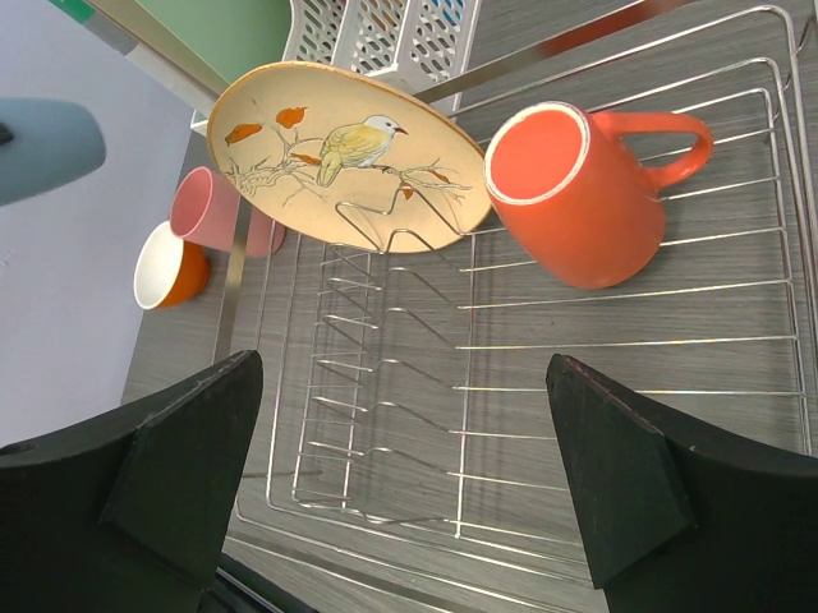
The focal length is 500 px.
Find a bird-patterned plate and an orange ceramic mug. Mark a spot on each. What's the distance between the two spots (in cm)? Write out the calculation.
Bird-patterned plate: pixel (348, 160), depth ≈ 35.6 cm
Orange ceramic mug: pixel (571, 194), depth ≈ 23.7 cm
Difference across the image ≈ 13.1 cm
Depth difference = 35.6 - 23.7 = 11.9 cm
Total distance = √(difference across the image² + depth difference²) = √(13.1² + 11.9²) = 17.7 cm
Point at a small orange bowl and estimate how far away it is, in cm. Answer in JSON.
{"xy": [166, 273], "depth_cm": 65.6}
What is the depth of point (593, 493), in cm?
11.1
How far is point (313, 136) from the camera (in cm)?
33.8
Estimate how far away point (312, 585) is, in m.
0.432
